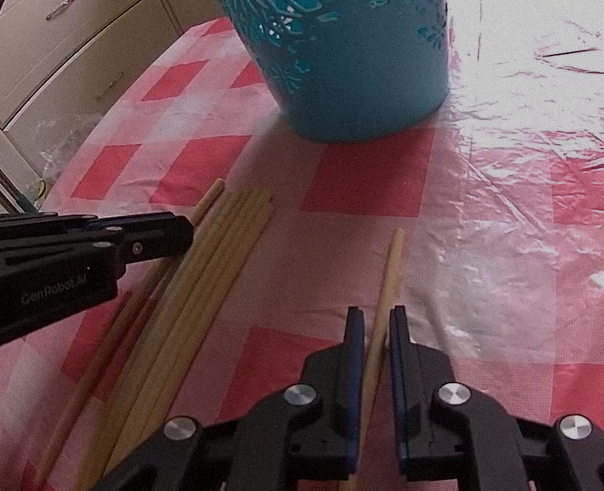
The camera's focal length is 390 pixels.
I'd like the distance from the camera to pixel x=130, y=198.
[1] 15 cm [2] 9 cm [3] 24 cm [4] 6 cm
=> [3]
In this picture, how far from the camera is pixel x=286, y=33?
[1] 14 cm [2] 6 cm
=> [1]
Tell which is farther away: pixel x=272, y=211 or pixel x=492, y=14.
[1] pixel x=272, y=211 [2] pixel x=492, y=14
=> [2]
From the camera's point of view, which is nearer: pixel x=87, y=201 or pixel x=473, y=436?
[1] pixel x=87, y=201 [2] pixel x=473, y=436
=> [2]
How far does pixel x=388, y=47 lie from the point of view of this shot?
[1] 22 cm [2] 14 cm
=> [2]
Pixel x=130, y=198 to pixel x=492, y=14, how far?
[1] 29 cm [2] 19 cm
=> [1]
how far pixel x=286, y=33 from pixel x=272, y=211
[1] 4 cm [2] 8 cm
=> [2]
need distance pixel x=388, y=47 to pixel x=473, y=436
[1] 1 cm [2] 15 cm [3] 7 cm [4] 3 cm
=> [2]
